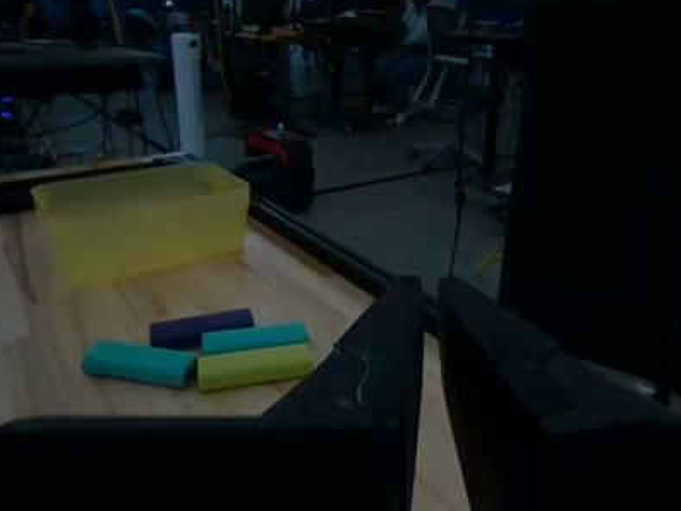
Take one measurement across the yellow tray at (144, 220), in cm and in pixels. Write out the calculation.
Actual size ≈ 17.3 cm
Opposite edges: (49, 238), (245, 208)
Size in pixels = √((245 − 49)² + (238 − 208)²) = 198 px
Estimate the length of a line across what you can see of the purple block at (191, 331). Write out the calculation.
Actual size ≈ 7.4 cm
Opposite edges: (149, 339), (252, 322)
Size in pixels = √((252 − 149)² + (339 − 322)²) = 104 px
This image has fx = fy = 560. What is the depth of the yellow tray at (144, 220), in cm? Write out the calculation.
Depth = focal length × actual size / size in pixels = 560 × 17.3 / 198 = 48.9 cm
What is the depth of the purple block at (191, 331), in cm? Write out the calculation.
Depth = focal length × actual size / size in pixels = 560 × 7.4 / 104 = 39.8 cm
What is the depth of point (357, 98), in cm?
467.6
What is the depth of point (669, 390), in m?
1.541
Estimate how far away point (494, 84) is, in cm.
326.8
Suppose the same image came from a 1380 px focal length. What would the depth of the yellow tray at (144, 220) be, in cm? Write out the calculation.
Depth = focal length × actual size / size in pixels = 1380 × 17.3 / 198 = 120.6 cm
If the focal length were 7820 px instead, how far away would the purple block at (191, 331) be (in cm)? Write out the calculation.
Depth = focal length × actual size / size in pixels = 7820 × 7.4 / 104 = 556.4 cm
